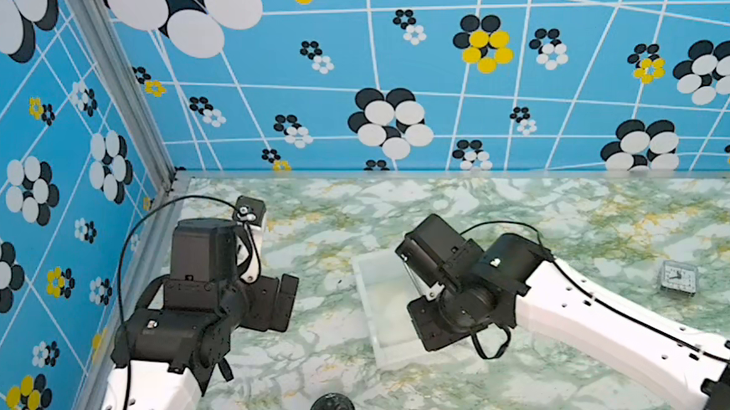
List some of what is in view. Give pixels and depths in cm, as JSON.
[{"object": "small grey square box", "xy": [681, 278], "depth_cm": 104.1}]
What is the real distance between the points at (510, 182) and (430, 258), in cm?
59.6
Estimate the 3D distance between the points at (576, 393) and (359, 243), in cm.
45.5
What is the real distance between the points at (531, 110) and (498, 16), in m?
0.207
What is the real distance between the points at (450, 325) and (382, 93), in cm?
56.3
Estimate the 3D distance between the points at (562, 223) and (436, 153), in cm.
28.8
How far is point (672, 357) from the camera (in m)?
0.502
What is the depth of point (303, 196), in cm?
119.9
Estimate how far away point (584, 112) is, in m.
1.158
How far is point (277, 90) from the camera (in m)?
1.126
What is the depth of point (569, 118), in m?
1.175
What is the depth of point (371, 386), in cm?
94.7
